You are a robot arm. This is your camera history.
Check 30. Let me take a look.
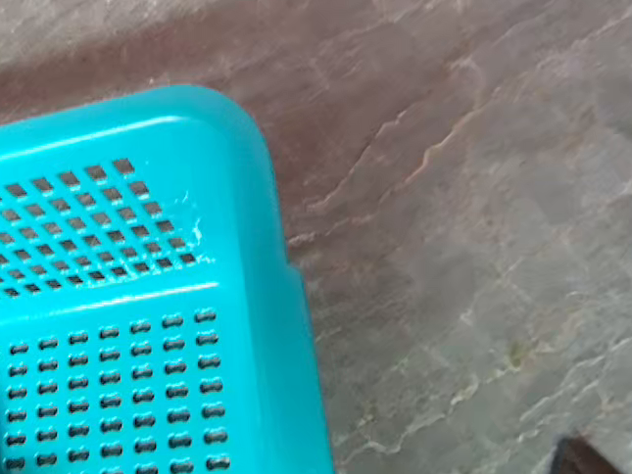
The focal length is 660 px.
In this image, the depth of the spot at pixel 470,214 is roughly 29 centimeters.
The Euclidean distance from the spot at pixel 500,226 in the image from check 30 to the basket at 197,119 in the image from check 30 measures 14 centimeters.
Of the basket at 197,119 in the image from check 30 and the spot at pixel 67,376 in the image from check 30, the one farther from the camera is the spot at pixel 67,376 in the image from check 30.
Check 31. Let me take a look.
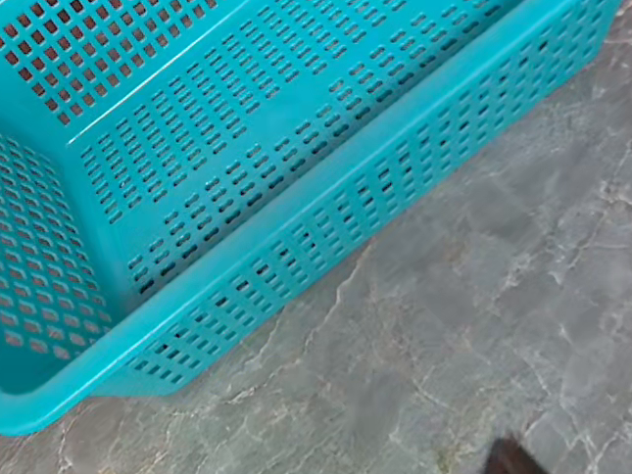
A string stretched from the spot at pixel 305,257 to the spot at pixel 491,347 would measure 9 centimeters.
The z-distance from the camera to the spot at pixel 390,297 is 33 centimeters.
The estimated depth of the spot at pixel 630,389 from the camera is 29 centimeters.
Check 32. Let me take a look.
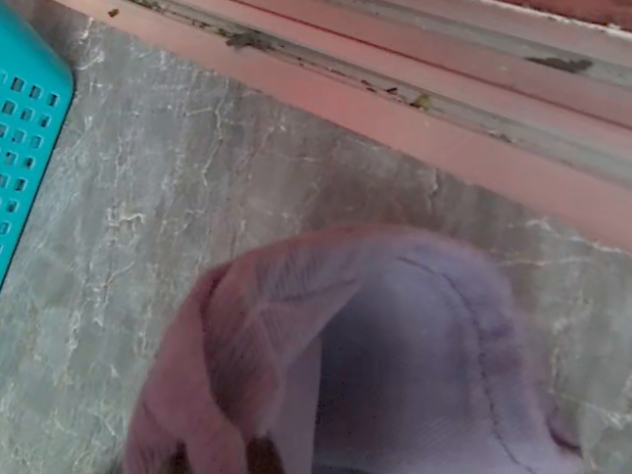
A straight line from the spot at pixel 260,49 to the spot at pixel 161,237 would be 10 centimeters long.
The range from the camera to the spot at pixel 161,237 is 29 centimeters.
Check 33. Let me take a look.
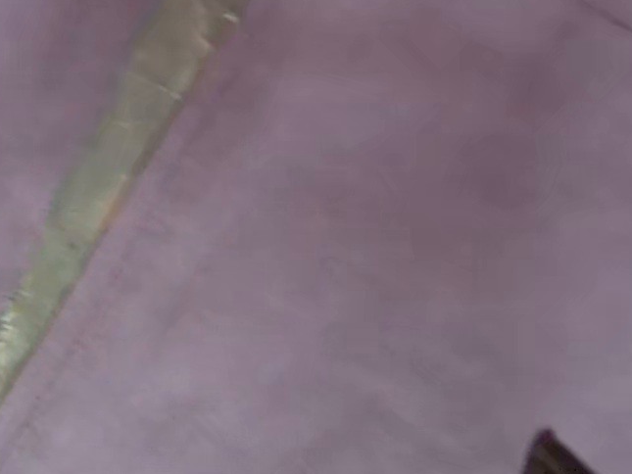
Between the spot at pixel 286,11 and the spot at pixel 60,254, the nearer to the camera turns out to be the spot at pixel 286,11.
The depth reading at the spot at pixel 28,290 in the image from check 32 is 32 centimeters.
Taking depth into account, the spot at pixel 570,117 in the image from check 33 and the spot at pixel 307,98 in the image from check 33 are 6 centimeters apart.
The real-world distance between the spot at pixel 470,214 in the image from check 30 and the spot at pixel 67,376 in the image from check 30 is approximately 19 centimeters.
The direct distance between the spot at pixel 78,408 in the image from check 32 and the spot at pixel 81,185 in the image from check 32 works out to 10 centimeters.
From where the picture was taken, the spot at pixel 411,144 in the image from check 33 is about 16 centimeters away.
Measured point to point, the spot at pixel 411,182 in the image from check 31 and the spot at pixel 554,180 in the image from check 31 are 7 centimeters apart.
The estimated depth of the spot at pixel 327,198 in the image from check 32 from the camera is 26 centimeters.
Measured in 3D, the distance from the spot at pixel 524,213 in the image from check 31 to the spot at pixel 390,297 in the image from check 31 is 7 centimeters.
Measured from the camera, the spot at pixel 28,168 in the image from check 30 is 23 centimeters away.
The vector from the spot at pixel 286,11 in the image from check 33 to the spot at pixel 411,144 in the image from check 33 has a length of 4 centimeters.
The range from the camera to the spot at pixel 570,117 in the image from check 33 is 15 centimeters.
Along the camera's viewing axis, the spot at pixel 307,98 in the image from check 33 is 16 centimeters out.
